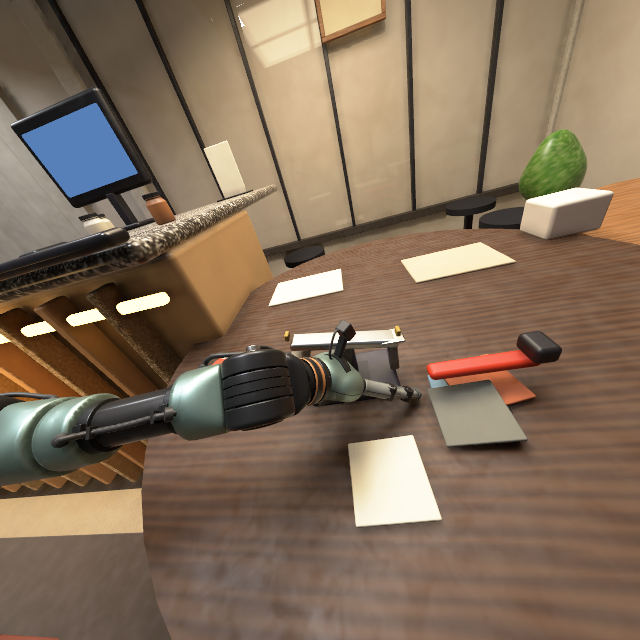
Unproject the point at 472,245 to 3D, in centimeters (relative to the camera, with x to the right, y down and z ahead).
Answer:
(50.1, -24.5, 75.4)

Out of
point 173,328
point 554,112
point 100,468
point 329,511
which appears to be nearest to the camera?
point 329,511

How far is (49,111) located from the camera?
3.973 feet

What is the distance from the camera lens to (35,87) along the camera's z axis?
84.29 inches

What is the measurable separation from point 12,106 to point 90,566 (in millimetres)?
3840

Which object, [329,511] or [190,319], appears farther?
[190,319]

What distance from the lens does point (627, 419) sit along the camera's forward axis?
0.282m

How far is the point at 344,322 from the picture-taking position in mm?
310

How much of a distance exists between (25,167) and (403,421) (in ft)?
13.878

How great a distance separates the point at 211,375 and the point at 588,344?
566 mm

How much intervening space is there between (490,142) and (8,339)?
350.8 centimetres

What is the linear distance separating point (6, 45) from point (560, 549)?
431.9cm

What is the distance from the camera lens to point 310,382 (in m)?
0.264

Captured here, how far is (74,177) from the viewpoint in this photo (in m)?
1.373

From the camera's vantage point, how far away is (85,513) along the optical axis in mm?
1145

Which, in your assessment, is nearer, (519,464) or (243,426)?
(243,426)

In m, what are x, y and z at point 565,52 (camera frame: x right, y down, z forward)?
(1.976, -2.153, 1.846)

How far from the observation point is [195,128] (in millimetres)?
2237

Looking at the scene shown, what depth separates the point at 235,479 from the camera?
0.344m

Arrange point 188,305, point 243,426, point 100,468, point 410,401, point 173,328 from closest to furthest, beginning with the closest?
point 243,426
point 410,401
point 188,305
point 173,328
point 100,468

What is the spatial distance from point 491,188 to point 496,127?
20.96 inches

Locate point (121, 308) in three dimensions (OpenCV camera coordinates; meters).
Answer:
(-0.507, -0.029, 0.586)

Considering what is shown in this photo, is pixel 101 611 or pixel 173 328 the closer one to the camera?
pixel 173 328
